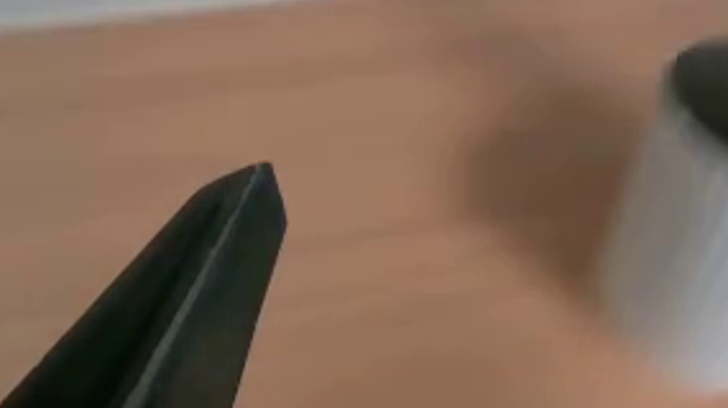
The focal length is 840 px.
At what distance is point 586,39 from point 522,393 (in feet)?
1.470

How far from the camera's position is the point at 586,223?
66.6 centimetres

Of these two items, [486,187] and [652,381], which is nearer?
[652,381]

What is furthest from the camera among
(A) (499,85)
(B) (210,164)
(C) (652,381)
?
(A) (499,85)

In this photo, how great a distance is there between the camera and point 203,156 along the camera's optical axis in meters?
0.701

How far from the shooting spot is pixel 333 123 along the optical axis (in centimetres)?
73.9

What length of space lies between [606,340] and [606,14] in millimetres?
454

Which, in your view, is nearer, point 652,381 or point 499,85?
point 652,381

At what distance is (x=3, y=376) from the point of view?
0.556 meters

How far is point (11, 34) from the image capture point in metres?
0.802

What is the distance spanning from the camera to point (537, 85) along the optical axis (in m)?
0.796

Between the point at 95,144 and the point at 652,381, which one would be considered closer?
the point at 652,381

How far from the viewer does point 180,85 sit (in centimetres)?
76.3

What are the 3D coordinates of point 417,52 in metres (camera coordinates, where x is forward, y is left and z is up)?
(0.823, -0.055, 0.148)

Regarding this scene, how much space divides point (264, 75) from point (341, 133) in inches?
3.99

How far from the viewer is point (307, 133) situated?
72.6 centimetres

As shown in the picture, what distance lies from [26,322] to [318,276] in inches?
7.30

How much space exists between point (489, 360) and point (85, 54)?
0.456m

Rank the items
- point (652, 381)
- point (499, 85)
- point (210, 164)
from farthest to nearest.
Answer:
point (499, 85), point (210, 164), point (652, 381)

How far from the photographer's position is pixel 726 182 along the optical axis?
435 mm

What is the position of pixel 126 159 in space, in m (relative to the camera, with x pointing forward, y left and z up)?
(0.695, 0.178, 0.034)

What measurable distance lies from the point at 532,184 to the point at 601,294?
14.5 cm

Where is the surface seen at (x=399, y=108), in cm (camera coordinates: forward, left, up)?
(75.9, -3.5, 8.6)
